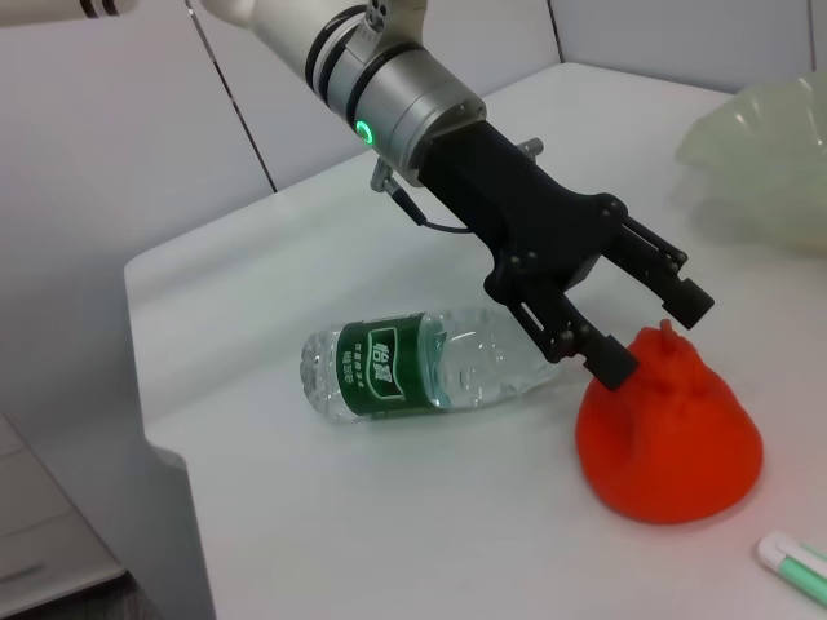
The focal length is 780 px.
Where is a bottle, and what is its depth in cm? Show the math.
Location: (467, 358)
Edge pixels: (421, 314), (433, 409)
Size in pixels = sqrt((433 - 421)**2 + (409 - 314)**2) = 96 px
Real size ~ 5.6 cm
Distance from the camera = focal length * real size / size in pixels = 780 * 5.6 / 96 = 45.5 cm
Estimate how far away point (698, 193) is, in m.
0.609
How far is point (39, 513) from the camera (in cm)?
127.2
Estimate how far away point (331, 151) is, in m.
0.940
